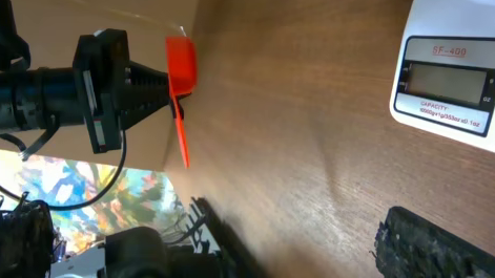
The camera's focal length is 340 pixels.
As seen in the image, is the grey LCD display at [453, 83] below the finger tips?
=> No.
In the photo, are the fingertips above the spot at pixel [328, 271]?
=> Yes.
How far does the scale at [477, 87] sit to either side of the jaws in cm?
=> Right by 14.8 cm.
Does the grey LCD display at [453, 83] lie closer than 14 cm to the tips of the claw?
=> No.
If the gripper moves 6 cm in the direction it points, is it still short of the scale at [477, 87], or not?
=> Yes.
